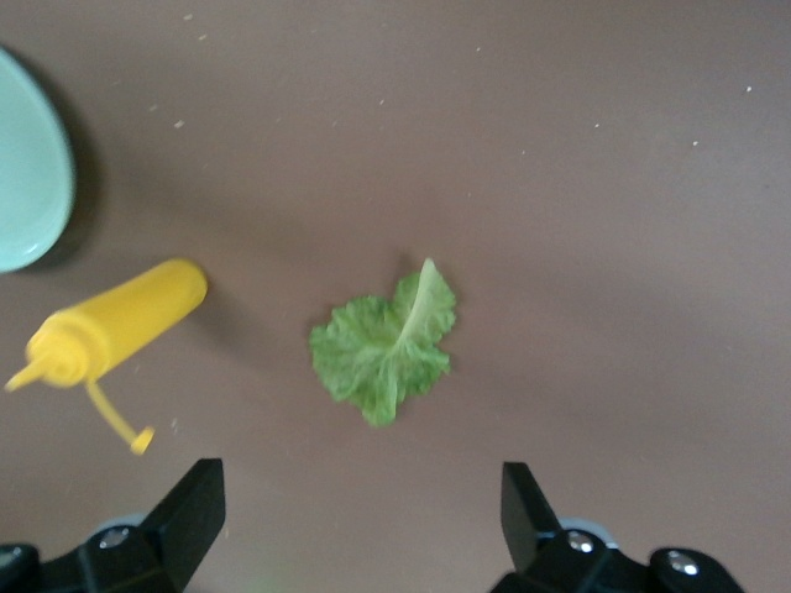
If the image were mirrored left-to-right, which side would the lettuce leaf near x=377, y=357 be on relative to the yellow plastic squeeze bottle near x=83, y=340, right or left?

left

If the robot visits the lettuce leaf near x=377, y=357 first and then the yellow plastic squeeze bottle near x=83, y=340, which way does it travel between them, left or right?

left

